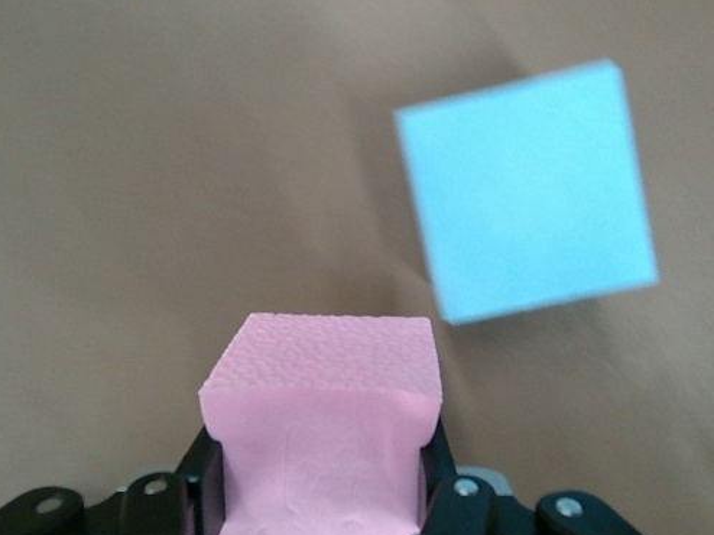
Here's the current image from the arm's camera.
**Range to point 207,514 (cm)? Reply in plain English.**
Around 12.9 cm.

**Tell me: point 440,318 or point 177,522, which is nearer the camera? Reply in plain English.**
The closer one is point 177,522.

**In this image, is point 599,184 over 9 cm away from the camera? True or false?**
true

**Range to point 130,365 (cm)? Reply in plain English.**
That's 22.9 cm.

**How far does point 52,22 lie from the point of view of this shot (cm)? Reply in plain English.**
Estimated at 21.2 cm.

